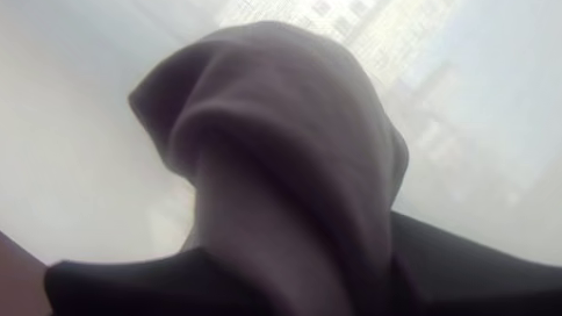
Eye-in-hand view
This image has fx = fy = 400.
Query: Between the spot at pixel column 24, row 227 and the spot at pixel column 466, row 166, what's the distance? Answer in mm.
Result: 529 mm
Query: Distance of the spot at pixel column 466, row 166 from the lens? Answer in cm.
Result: 48.9 cm
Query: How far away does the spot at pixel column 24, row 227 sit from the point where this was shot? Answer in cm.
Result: 33.8 cm
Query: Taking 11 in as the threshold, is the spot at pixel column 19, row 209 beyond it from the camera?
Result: Yes
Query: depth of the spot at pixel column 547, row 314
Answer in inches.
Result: 1.4 in
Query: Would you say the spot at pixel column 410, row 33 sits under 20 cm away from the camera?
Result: No
